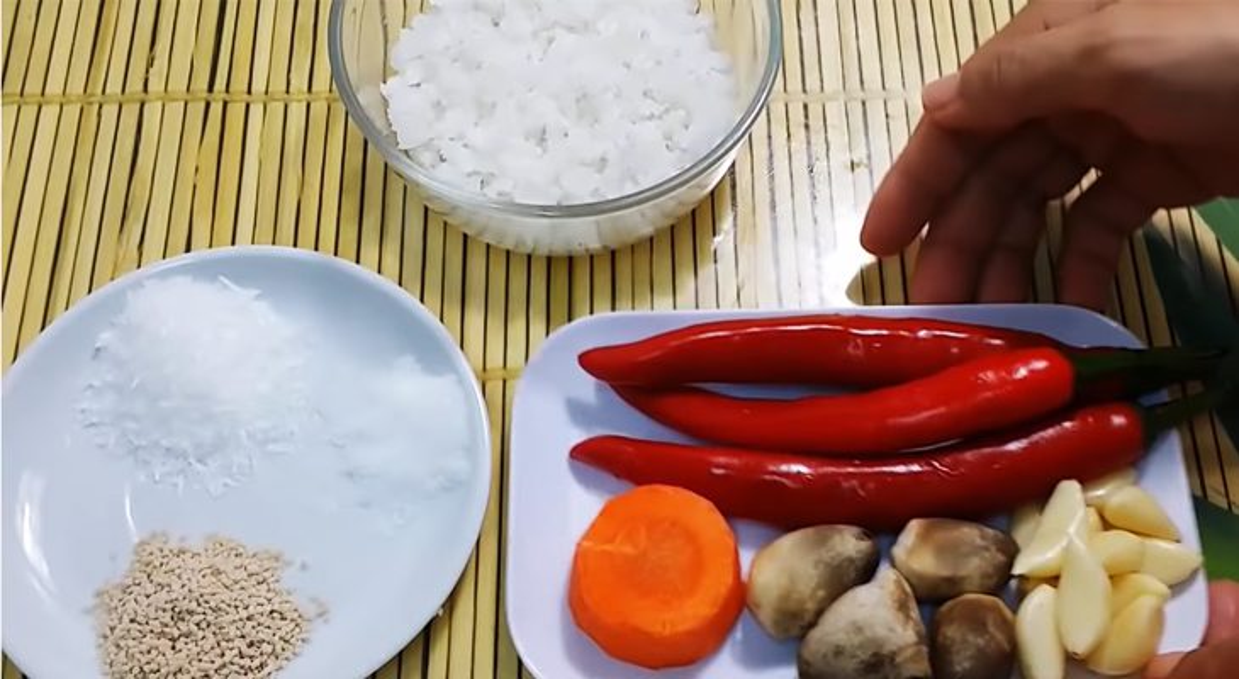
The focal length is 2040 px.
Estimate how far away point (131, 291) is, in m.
0.525
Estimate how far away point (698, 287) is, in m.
0.545
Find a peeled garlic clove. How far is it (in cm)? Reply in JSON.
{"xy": [1082, 601], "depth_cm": 47.0}
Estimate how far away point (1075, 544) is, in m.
0.474
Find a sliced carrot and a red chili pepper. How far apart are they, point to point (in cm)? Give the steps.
Sliced carrot: pixel (657, 577), depth ≈ 48.0 cm
Red chili pepper: pixel (910, 404), depth ≈ 49.2 cm
Gap in the image plane ≈ 7.3 cm
Depth gap = 49.2 - 48.0 = 1.2 cm
Distance = √(gap in the image plane² + depth gap²) = √(7.3² + 1.2²) = 7.4 cm
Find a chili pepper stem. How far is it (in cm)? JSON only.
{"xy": [1141, 369], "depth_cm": 49.7}
